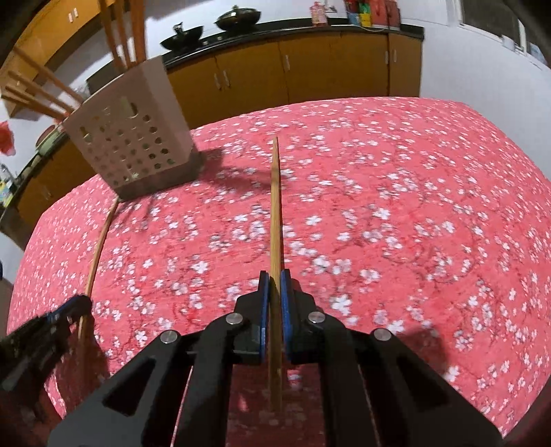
[INFO] the tablecloth at <413, 206> vs the spot at <409, 265> closest: spot at <409, 265>
[INFO] shallower of the perforated white utensil holder at <131, 137> and the spot at <252, 345>: spot at <252, 345>
[INFO] distant one of the spot at <352, 265>, the spot at <376, 88>: spot at <376, 88>
[INFO] the spot at <140, 342> distance from lens (cm): 11.4
[INFO] the spot at <440, 188> depth estimate (cm): 15.3
